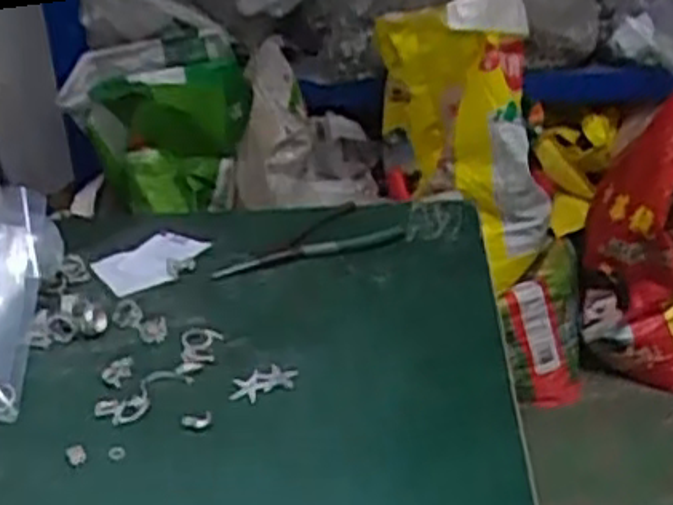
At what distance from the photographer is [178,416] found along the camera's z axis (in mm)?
631

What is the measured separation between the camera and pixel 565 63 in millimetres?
1760

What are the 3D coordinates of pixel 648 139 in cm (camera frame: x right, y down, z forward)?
(56.4, -20.4, 168.5)

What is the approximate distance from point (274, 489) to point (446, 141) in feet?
4.250

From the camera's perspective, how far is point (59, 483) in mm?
581

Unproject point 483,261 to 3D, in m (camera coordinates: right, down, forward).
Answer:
(0.129, 0.008, 0.822)

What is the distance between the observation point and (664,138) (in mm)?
1632

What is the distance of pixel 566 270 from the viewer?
1787mm

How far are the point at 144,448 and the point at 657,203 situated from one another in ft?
4.259

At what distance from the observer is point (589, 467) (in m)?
1.674

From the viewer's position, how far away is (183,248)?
2.798 feet

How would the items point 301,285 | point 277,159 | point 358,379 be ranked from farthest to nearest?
1. point 277,159
2. point 301,285
3. point 358,379

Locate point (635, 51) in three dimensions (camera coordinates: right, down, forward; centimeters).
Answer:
(58.5, -39.2, 182.2)

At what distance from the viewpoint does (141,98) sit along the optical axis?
1796 mm

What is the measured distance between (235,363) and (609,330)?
1298mm

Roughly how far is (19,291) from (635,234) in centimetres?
130.4

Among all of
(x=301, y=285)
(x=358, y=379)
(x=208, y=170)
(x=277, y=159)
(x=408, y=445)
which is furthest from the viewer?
(x=208, y=170)

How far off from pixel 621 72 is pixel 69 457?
4.932ft

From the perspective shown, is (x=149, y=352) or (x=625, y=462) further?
(x=625, y=462)

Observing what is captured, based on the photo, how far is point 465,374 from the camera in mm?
660

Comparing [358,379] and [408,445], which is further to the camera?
[358,379]

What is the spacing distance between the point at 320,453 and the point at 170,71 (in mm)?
1098
